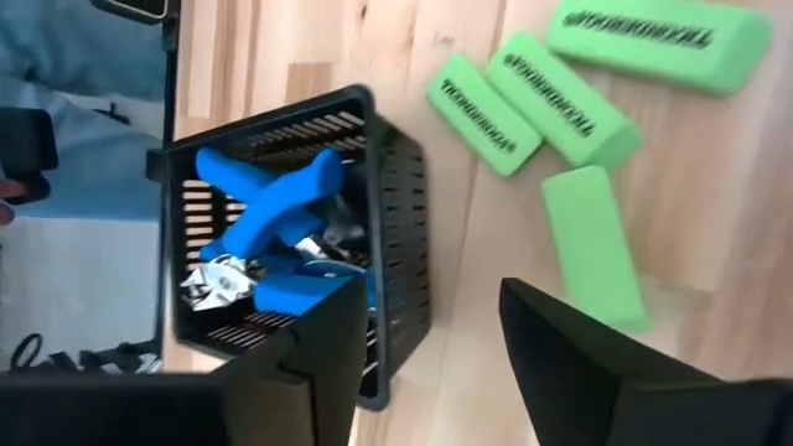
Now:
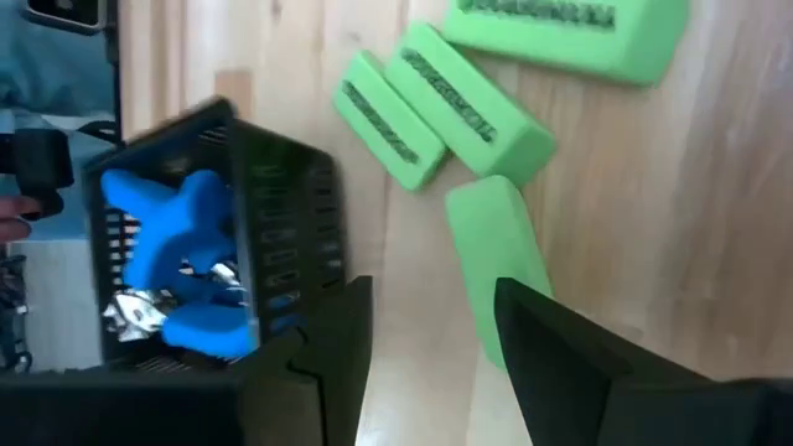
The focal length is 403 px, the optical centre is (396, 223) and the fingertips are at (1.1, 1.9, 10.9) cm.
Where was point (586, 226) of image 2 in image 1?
[667, 207]
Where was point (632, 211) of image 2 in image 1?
[709, 195]
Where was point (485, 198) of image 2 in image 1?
[583, 186]
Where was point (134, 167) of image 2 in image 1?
[227, 147]
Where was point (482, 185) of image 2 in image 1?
[581, 173]
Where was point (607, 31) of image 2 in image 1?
[701, 49]
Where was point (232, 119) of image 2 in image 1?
[370, 105]
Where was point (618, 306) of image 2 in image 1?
[692, 273]
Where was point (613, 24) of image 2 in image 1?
[709, 44]
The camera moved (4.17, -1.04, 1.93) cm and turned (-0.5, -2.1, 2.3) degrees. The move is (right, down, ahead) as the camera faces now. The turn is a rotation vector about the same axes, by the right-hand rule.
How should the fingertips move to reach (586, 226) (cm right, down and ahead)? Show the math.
Same point in image 1: (667, 207)
Lens distortion: small
Without the rotation = (667, 207) rotated by (0.5, 2.1, -2.3) degrees = (688, 192)
Parallax in x = 688 - 586 = 102 px
Pixels from centre = 688 - 396 = 292 px
Depth = (focal length * move right - pixels from centre * move ahead) / parallax = (403 * 4.17 - 292 * 1.93) / 102 = (1680.51 - 563.56) / 102 = 1116.95 / 102 = 11.0 cm
Right of the camera = (x - centre x) * depth / focal length = (586 - 396) * 11.0 / 403 = 5.2 cm
Down from the camera = (y - centre y) * depth / focal length = (226 - 223) * 11.0 / 403 = 0.1 cm
From the fingertips = (right, down, depth) - fingertips = (5.2, 0.1, 11.0) - (1.1, 1.9, 10.9) = (4.1, -1.8, 0.1) cm
Would closing now pinch that exact spot? maybe
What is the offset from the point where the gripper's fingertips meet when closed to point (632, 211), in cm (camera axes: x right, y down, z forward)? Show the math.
Same point in image 1: (709, 195)
Lens distortion: small
Without the rotation = (709, 195) rotated by (0.5, 2.1, -2.3) degrees = (732, 177)
Parallax in x = 732 - 632 = 100 px
Pixels from centre = 732 - 396 = 336 px
Depth = (focal length * move right - pixels from centre * move ahead) / parallax = (403 * 4.17 - 336 * 1.93) / 100 = (1680.51 - 648.48) / 100 = 1032.03 / 100 = 10.3 cm
Right of the camera = (x - centre x) * depth / focal length = (632 - 396) * 10.3 / 403 = 6.0 cm
Down from the camera = (y - centre y) * depth / focal length = (211 - 223) * 10.3 / 403 = -0.3 cm
From the fingertips = (right, down, depth) - fingertips = (6.0, -0.3, 10.3) - (1.1, 1.9, 10.9) = (4.9, -2.2, -0.6) cm
Would closing now pinch that exact spot? no
